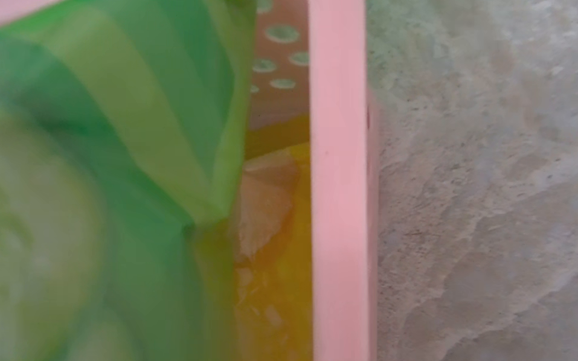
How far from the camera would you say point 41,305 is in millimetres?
62

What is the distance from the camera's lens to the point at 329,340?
0.073 metres

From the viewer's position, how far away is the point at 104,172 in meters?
0.070

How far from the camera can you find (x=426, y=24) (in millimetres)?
154

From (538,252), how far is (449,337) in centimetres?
4.3

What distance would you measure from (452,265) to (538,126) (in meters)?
0.054

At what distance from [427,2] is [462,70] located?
0.028 metres

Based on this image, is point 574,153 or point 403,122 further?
point 403,122

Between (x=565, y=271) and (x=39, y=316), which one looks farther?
(x=565, y=271)

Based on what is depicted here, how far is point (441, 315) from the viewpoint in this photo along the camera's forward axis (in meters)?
0.141

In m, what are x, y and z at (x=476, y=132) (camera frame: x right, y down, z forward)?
(0.068, -0.016, 0.142)

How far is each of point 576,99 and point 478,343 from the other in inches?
3.36

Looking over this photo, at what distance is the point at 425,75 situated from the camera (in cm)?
15.3

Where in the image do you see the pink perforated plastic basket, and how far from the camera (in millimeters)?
(336, 169), 76 millimeters

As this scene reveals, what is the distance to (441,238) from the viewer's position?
0.472ft

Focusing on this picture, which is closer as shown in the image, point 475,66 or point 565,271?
point 565,271

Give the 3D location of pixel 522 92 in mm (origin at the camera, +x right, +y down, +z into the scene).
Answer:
(82, -28, 137)

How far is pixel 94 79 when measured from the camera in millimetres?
69
